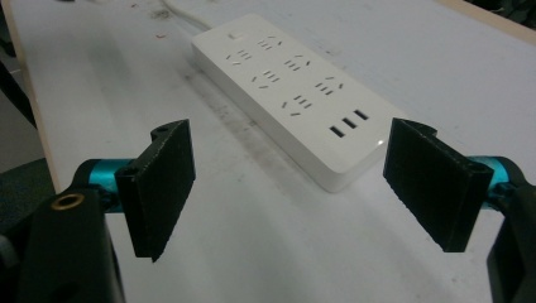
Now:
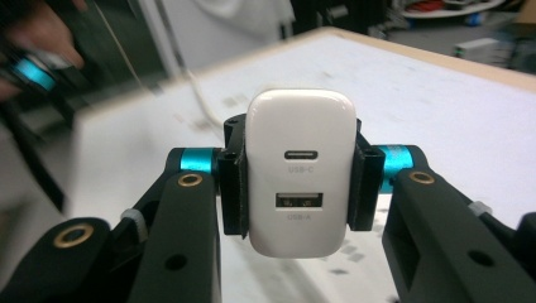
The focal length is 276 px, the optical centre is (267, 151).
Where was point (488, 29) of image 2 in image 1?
out of view
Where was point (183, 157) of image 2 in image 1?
on the gripper
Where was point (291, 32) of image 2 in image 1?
out of view
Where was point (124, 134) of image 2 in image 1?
[70, 16]
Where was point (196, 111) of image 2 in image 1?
[154, 1]
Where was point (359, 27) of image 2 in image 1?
out of view
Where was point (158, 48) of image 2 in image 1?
out of view
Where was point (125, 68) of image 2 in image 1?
out of view
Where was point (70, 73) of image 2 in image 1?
moved
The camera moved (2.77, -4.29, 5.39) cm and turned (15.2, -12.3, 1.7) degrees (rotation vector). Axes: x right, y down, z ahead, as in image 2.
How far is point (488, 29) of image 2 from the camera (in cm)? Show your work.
Match in image 1: out of view, so can't triangulate
Depth by eye ~ 204.0 cm
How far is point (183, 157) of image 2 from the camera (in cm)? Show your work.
Match in image 1: it moves with the camera, so can't triangulate
Depth by eye ~ 7.7 cm
